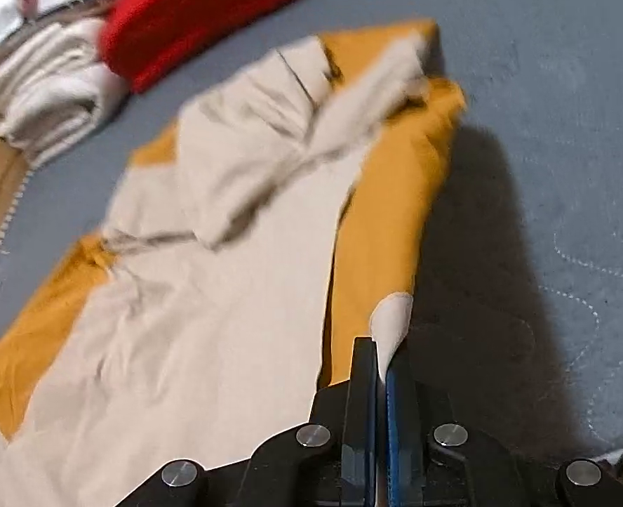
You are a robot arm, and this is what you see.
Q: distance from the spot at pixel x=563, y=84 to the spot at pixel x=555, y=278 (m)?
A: Straight-line distance, the spot at pixel x=563, y=84 to the spot at pixel x=555, y=278: 0.248 m.
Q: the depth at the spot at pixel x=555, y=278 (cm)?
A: From where the picture was taken, the spot at pixel x=555, y=278 is about 31.6 cm away.
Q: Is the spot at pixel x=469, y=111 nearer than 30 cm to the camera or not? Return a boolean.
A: False
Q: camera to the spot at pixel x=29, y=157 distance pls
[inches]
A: The distance from the camera to the spot at pixel x=29, y=157 is 50.5 in.
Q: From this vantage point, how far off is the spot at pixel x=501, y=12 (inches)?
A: From the lens, the spot at pixel x=501, y=12 is about 20.7 in away.
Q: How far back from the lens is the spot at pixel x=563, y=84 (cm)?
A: In camera coordinates, the spot at pixel x=563, y=84 has a depth of 40.6 cm.
